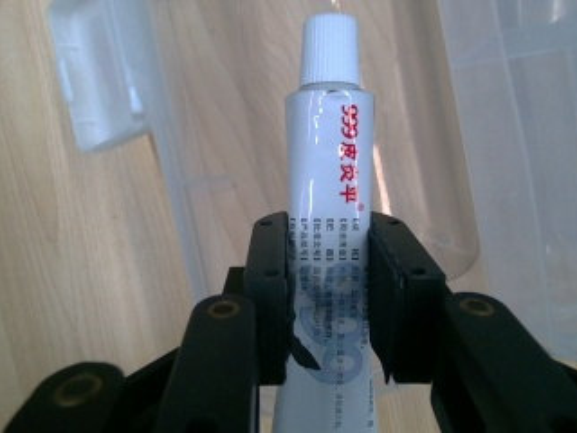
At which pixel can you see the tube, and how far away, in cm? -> column 330, row 163, 9 cm
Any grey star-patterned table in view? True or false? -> False.
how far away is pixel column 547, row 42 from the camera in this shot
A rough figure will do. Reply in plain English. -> The depth is 27 cm.
